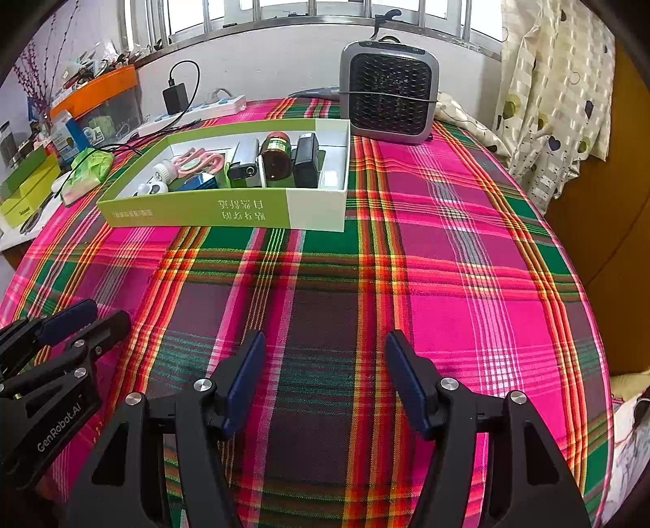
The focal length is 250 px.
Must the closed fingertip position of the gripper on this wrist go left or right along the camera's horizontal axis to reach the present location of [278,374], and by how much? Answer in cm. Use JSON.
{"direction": "left", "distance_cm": 2.3}

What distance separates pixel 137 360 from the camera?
0.371 ft

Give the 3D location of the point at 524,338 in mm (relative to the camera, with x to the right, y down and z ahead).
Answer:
(129, 42, 118)

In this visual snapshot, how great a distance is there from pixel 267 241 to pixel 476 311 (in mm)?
145

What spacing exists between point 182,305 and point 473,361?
174mm

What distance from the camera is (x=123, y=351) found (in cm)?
11.5

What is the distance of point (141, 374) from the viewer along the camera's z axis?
0.108 m

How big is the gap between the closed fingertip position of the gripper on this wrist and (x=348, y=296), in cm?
2.9

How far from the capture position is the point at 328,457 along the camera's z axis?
89 mm

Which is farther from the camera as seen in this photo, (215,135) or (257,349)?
(215,135)

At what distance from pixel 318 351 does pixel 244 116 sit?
1.414 ft

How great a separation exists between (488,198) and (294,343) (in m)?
0.234

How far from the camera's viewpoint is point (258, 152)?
0.194 metres

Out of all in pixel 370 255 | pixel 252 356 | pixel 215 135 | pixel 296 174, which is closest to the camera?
pixel 252 356

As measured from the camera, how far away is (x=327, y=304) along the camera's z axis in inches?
5.46

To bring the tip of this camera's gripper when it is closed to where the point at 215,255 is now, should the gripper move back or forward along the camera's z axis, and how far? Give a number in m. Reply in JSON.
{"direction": "forward", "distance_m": 0.033}

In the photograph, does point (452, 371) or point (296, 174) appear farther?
point (296, 174)

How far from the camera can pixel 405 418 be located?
9.9 cm

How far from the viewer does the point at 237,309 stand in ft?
0.449

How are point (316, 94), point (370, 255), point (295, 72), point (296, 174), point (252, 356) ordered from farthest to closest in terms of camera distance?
point (295, 72) → point (316, 94) → point (296, 174) → point (370, 255) → point (252, 356)

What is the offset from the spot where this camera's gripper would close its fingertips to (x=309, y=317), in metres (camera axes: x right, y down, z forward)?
(-0.009, -0.012, 0.004)

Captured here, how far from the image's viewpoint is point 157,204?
16.2cm

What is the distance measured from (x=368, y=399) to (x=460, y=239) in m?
0.136

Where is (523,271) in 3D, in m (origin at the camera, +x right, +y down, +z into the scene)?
(0.157, -0.001, 0.150)

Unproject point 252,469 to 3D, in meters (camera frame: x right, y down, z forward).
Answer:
(-0.032, 0.089, 0.084)

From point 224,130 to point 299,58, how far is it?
0.430 meters

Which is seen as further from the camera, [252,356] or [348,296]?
[348,296]
